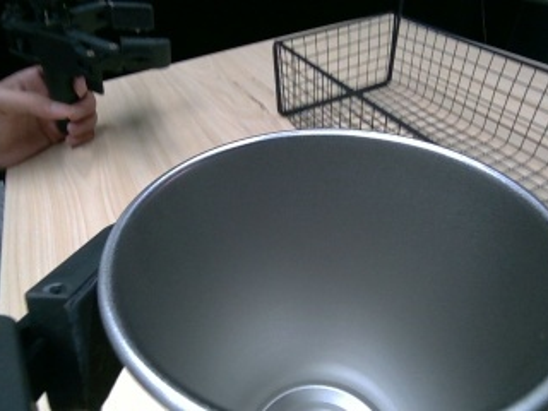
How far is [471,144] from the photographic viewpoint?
0.336 m

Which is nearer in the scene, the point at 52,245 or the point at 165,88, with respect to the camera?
the point at 52,245

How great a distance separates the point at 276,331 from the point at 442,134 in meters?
0.305

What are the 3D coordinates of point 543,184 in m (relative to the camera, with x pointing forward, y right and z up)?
(0.288, 0.211, 0.017)

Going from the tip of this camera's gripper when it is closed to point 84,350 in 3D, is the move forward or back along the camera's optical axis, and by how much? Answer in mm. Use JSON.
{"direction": "back", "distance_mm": 48}

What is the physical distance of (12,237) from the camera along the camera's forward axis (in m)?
0.289

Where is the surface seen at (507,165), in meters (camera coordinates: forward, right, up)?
(0.310, 0.196, 0.034)

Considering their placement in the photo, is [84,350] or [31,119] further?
[31,119]

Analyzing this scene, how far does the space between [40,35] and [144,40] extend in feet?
0.253

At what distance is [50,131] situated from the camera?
376 mm

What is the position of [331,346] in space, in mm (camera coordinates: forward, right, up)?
(116, 18, -44)

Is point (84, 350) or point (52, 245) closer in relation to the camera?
point (84, 350)

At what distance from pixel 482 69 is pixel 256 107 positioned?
28.1cm

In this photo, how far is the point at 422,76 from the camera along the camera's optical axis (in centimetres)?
44.6

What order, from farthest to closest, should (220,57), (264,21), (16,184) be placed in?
(264,21) > (220,57) > (16,184)

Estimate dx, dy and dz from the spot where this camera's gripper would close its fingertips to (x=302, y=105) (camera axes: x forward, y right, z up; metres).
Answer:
(0.296, 0.022, 0.116)

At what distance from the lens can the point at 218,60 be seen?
0.533 m

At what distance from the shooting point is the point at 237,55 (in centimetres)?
54.4

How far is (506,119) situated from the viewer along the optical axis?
363 mm

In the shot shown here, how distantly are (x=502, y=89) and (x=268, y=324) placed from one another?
0.423 meters

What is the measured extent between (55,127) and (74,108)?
4.9 cm

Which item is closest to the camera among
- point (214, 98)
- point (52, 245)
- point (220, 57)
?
point (52, 245)

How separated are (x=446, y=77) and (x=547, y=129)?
134 millimetres

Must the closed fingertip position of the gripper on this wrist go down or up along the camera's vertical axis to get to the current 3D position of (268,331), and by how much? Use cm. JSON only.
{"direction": "down", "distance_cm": 3.1}

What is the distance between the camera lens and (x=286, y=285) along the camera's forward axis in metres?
0.111

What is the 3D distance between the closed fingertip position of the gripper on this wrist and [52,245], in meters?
0.243

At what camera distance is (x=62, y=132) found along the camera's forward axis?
15.04 inches
